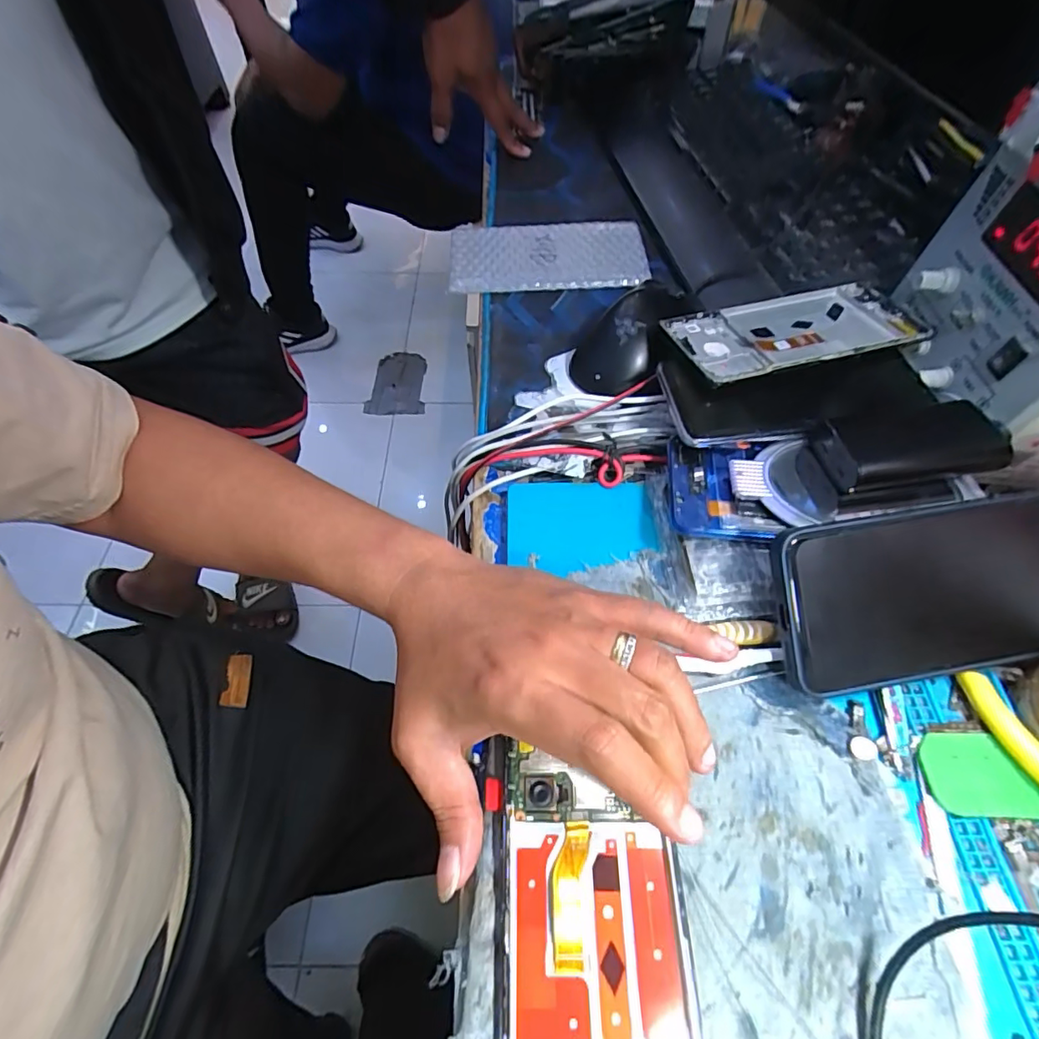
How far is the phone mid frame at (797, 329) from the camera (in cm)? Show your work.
Edge pixels: (663, 324), (931, 336)
Actual size ≈ 18.0 cm
Apparent size = √((931 - 663)² + (336 - 324)²) = 268 px
Focal length ≈ 520 px
Distance = focal length × actual size / apparent size = 520 × 18.0 / 268 = 34.9 cm
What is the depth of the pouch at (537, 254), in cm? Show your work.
Edge pixels: (450, 263), (647, 256)
Actual size ≈ 17.7 cm
Apparent size = √((647 - 450)² + (263 - 256)²) = 197 px
Distance = focal length × actual size / apparent size = 520 × 17.7 / 197 = 46.7 cm
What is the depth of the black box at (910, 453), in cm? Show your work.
Edge pixels: (817, 459), (1005, 431)
Actual size ≈ 10.8 cm
Apparent size = √((1005 - 817)² + (459 - 431)²) = 190 px
Distance = focal length × actual size / apparent size = 520 × 10.8 / 190 = 29.6 cm
